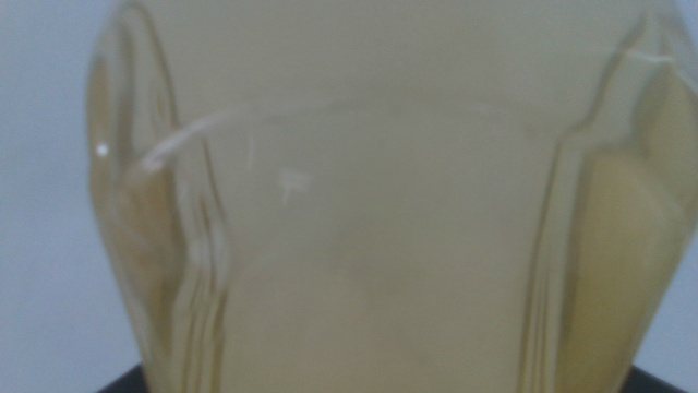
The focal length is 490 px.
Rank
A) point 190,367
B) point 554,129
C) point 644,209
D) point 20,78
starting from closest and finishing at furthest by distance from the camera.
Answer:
point 190,367 → point 20,78 → point 644,209 → point 554,129

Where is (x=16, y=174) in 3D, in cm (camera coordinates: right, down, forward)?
(-15.8, -1.2, 23.2)

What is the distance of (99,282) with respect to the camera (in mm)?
226

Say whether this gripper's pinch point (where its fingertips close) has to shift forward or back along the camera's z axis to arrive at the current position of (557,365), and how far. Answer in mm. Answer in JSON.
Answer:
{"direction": "back", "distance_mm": 34}

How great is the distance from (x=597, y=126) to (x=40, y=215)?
0.323 metres

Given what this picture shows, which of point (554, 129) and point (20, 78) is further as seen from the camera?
point (554, 129)

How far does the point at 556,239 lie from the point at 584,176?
0.187 feet

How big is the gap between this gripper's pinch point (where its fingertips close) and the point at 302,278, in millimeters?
83

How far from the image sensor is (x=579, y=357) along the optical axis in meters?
0.084

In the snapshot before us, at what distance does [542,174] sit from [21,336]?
282mm

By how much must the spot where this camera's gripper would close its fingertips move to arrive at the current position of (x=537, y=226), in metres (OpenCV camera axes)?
(0.096, -0.014, 0.150)

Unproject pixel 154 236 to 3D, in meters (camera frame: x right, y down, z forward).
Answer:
(-0.095, 0.018, 0.234)

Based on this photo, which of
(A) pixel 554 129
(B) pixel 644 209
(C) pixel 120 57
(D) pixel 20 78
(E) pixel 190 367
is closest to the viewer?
(E) pixel 190 367

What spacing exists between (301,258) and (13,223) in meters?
0.134

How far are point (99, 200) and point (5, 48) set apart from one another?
0.095 metres

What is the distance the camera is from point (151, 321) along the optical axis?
0.207 metres

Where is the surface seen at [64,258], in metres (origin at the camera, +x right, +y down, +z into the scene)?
(-0.132, 0.027, 0.226)

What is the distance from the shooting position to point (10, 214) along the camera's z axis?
0.743ft

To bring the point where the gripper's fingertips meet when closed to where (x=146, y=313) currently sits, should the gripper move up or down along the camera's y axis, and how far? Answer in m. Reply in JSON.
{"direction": "down", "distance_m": 0.020}

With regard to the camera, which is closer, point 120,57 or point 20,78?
point 20,78

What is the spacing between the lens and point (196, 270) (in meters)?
0.211

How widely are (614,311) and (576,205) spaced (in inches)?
2.39

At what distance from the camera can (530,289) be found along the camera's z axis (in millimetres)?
243

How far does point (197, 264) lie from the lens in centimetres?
21.5

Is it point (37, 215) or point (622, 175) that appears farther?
point (622, 175)

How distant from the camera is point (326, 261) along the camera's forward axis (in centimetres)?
20.9

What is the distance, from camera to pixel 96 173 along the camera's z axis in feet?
0.800
